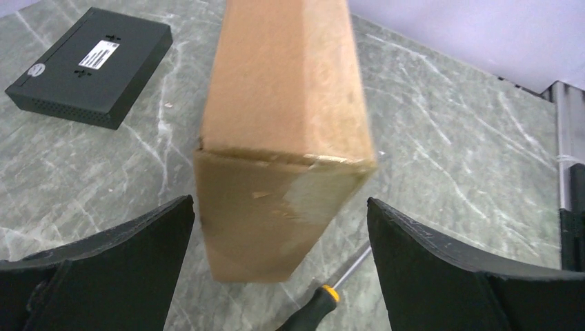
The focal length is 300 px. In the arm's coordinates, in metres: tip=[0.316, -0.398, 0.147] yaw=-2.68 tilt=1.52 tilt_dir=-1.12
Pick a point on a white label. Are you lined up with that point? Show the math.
White label: at (94, 60)
Going straight down, the gripper lands at: (279, 202)
Offset right in the picture ~ -0.201 m
Offset up in the picture ~ 0.207 m
Picture right, in the arm's axes = (cos(yaw), sin(yaw)) = (cos(-2.68), sin(-2.68)) = (-0.895, -0.445)
Picture up, in the arm's axes = (-sin(yaw), cos(yaw)) = (0.445, -0.895)
Move = offset right * picture right + offset up * picture up = -0.201 * (-0.895, -0.445) + 0.207 * (0.445, -0.895) = (0.272, -0.096) m
Goal = tip + move = (0.316, -0.398) + (0.272, -0.096) = (0.588, -0.494) m
Distance to move = sqrt(0.272**2 + (-0.096)**2) = 0.288 m
Lined up (within 0.02 m)? 0.288 >= 0.02, so no
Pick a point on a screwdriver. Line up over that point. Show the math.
Screwdriver: at (328, 303)
Going straight down, the gripper lands at: (279, 202)
Offset right in the picture ~ 0.051 m
Offset up in the picture ~ -0.023 m
Picture right, in the arm's axes = (cos(yaw), sin(yaw)) = (cos(-2.68), sin(-2.68)) = (-0.895, -0.445)
Picture up, in the arm's axes = (-sin(yaw), cos(yaw)) = (0.445, -0.895)
Move = offset right * picture right + offset up * picture up = 0.051 * (-0.895, -0.445) + (-0.023) * (0.445, -0.895) = (-0.056, -0.002) m
Goal = tip + move = (0.316, -0.398) + (-0.056, -0.002) = (0.260, -0.400) m
Distance to move = sqrt((-0.056)**2 + (-0.002)**2) = 0.056 m
Lined up before the move (within 0.02 m)? 0.056 >= 0.02, so no
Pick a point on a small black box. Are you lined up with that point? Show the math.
Small black box: at (82, 84)
Going straight down, the gripper lands at: (279, 202)
Offset right in the picture ~ -0.198 m
Offset up in the picture ~ 0.169 m
Picture right, in the arm's axes = (cos(yaw), sin(yaw)) = (cos(-2.68), sin(-2.68)) = (-0.895, -0.445)
Picture up, in the arm's axes = (-sin(yaw), cos(yaw)) = (0.445, -0.895)
Move = offset right * picture right + offset up * picture up = -0.198 * (-0.895, -0.445) + 0.169 * (0.445, -0.895) = (0.252, -0.063) m
Goal = tip + move = (0.316, -0.398) + (0.252, -0.063) = (0.568, -0.461) m
Distance to move = sqrt(0.252**2 + (-0.063)**2) = 0.260 m
Lined up (within 0.02 m)? 0.260 >= 0.02, so no
